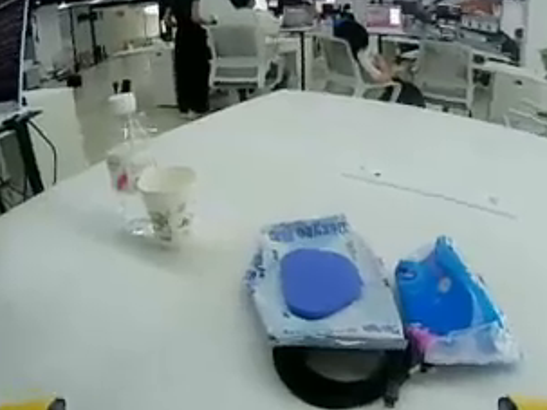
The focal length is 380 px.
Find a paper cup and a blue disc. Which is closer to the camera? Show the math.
Paper cup: pixel (166, 185), depth ≈ 41.3 cm
Blue disc: pixel (322, 284), depth ≈ 34.8 cm
Comparison: 34.8 < 41.3
Answer: blue disc
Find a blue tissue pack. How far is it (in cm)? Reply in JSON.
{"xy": [455, 324], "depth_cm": 29.2}
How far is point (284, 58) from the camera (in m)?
3.408
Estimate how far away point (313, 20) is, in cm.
328.7
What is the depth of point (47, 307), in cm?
35.0
